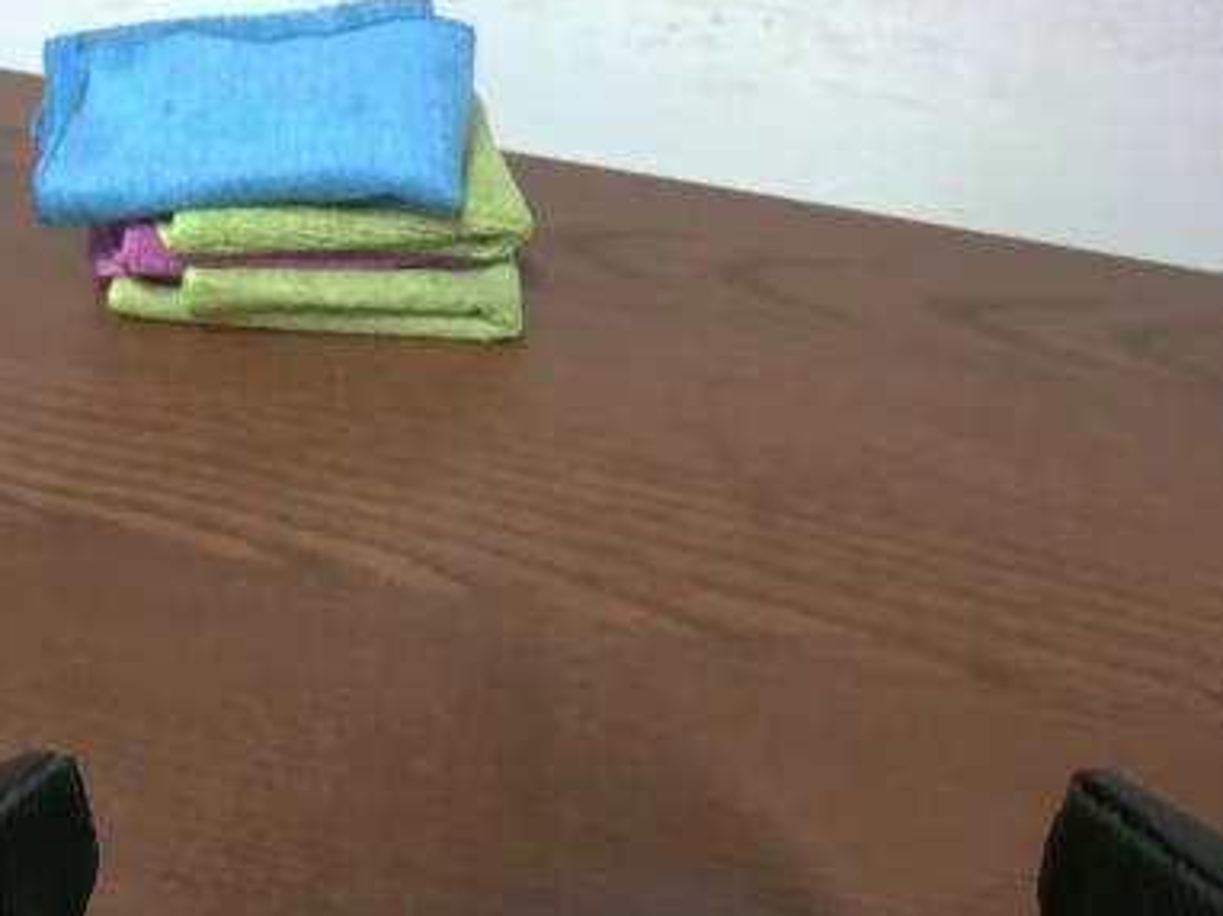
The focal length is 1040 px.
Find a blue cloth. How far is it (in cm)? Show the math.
Pixel: (286, 107)
Edges: (40, 117), (471, 102)
Size in pixels = √((471 - 40)² + (117 - 102)²) = 431 px
Real size ≈ 17.1 cm
Distance from the camera = focal length × real size / size in pixels = 1040 × 17.1 / 431 = 41.3 cm
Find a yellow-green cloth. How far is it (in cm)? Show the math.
Pixel: (395, 302)
Edges: (110, 299), (520, 299)
Size in pixels = 520 - 110 = 410 px
Real size ≈ 16.3 cm
Distance from the camera = focal length × real size / size in pixels = 1040 × 16.3 / 410 = 41.3 cm
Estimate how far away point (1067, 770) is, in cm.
30.4
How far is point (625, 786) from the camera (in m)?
0.282
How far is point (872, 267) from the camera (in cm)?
55.2
